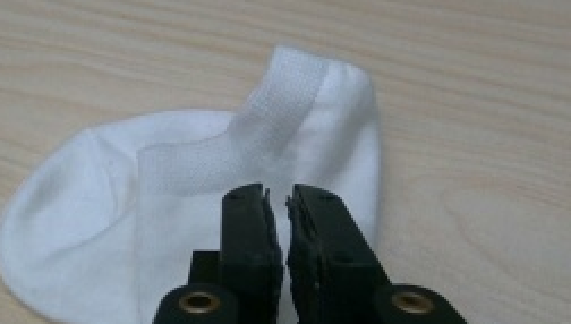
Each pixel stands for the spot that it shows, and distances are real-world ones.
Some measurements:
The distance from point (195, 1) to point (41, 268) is 0.124 metres.
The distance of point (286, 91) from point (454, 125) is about 0.067 metres.
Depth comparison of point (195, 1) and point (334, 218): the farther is point (195, 1).
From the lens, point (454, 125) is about 0.170 metres away.
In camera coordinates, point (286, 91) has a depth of 0.133 metres.
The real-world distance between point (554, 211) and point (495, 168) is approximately 0.020 metres.
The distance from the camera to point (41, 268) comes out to 0.134 metres.
